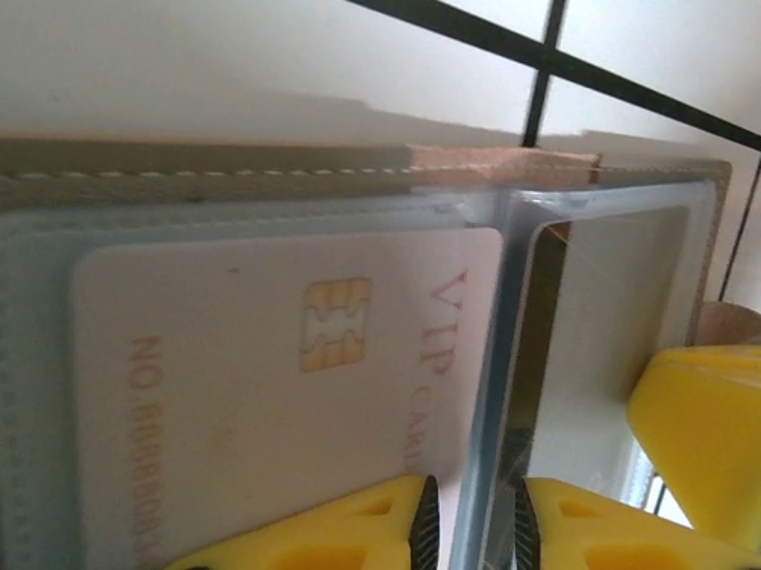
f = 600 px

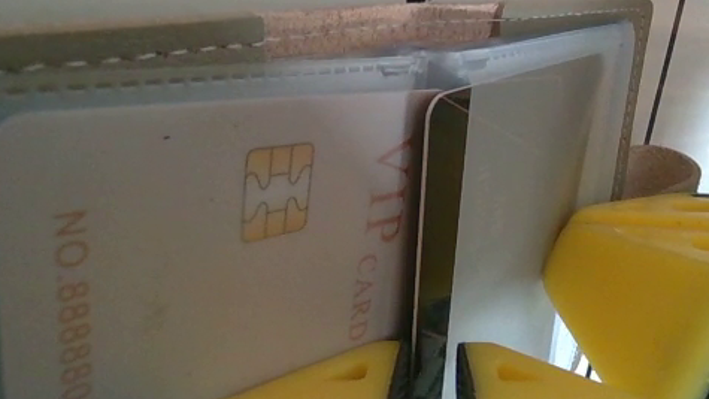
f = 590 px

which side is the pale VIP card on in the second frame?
Left.
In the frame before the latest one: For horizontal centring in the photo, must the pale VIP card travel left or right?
Right.
